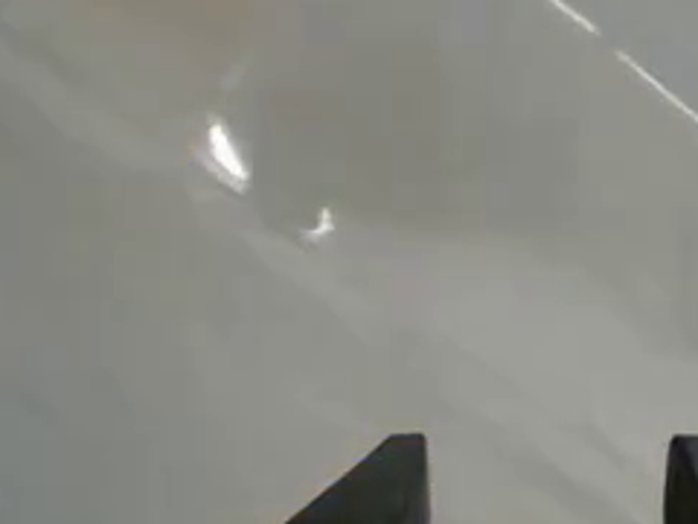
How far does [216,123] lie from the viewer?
0.937 feet

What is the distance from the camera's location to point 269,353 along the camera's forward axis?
0.298m

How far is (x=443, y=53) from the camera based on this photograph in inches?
10.94

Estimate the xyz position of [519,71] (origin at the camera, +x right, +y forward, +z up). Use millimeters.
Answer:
(50, 278, 55)

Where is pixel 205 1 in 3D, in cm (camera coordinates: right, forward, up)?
(-3.9, 28.0, 7.2)

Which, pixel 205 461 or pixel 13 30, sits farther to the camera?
pixel 205 461

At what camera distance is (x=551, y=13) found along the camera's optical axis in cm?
27.4

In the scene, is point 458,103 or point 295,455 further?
point 295,455

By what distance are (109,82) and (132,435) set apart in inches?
4.17

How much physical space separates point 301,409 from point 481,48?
12.2 centimetres

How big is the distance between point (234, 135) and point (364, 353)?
75 millimetres

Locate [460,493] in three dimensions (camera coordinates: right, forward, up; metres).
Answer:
(0.036, 0.303, -0.075)

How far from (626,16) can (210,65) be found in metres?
0.120

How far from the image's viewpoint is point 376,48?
10.98 inches

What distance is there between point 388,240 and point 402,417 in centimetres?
5.7

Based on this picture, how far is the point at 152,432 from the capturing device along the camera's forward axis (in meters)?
0.304

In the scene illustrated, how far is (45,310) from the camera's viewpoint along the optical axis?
298 millimetres

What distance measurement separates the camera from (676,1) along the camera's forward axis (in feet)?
0.892

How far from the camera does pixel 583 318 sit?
291 mm

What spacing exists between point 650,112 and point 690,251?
4.5 cm

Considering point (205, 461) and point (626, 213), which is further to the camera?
point (205, 461)
